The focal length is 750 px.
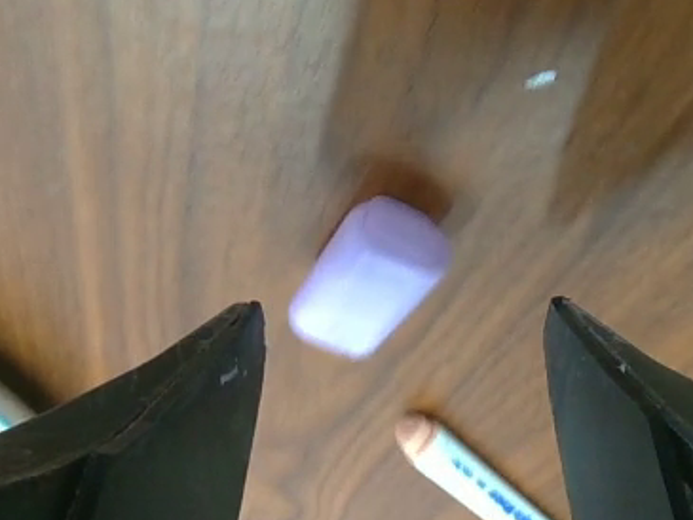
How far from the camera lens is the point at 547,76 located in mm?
127

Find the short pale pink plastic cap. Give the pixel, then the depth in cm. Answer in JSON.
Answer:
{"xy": [371, 278], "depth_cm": 15.1}

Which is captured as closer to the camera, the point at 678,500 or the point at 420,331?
the point at 678,500

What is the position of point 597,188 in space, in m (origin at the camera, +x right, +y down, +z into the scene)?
(0.049, -0.014, 0.143)

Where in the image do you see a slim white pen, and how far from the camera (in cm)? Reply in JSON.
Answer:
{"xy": [488, 492], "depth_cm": 23.9}

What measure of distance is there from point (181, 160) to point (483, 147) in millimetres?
66

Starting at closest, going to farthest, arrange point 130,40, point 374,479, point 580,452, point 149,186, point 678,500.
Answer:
point 678,500 < point 580,452 < point 130,40 < point 149,186 < point 374,479

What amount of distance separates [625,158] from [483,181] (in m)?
0.028

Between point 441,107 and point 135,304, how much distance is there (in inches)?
4.51

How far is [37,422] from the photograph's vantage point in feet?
0.302

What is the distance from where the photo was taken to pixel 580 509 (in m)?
0.119

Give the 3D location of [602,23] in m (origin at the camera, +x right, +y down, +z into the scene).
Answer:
(0.042, -0.038, 0.117)

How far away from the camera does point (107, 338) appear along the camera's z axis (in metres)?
0.231

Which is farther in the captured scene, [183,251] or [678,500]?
[183,251]

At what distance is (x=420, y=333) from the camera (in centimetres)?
19.3

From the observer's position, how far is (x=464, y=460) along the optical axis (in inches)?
9.08

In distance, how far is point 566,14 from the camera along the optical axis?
11.7 cm

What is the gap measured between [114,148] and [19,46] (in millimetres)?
28

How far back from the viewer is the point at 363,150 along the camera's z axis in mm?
150
